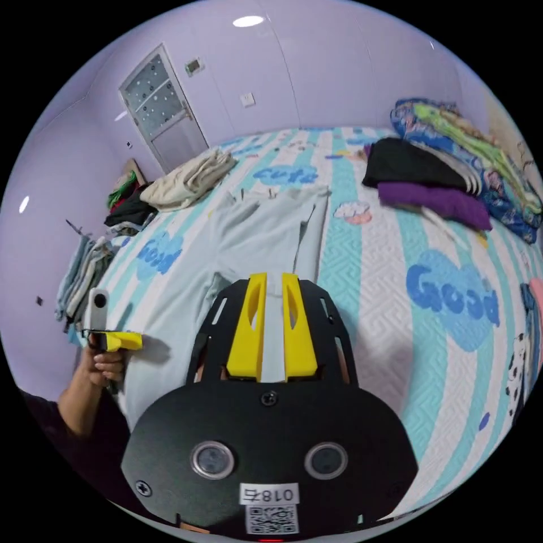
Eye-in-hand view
Query: What is the distance between the camera and the point at (184, 147)? In meters, please. Leave out the unit.
Result: 1.235
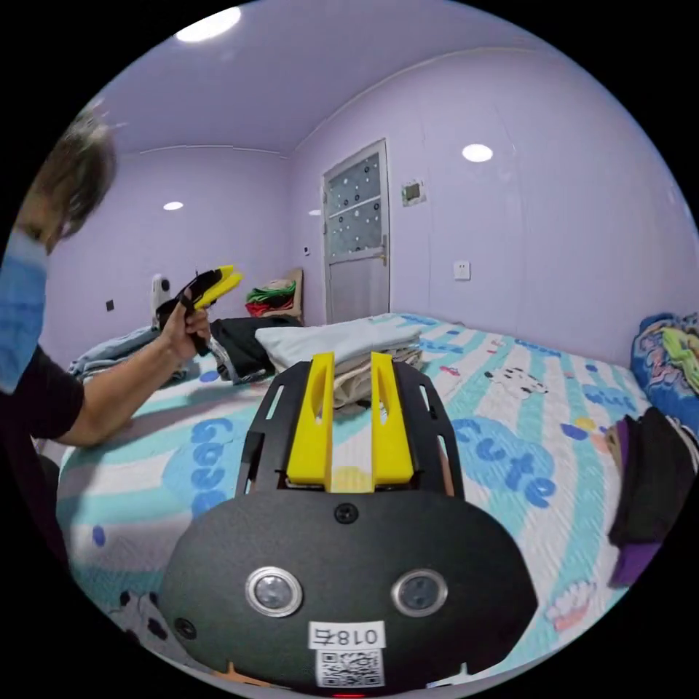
Query: What is the distance between the camera and the point at (232, 365)? In meters, please. Leave out the unit.
Result: 0.509
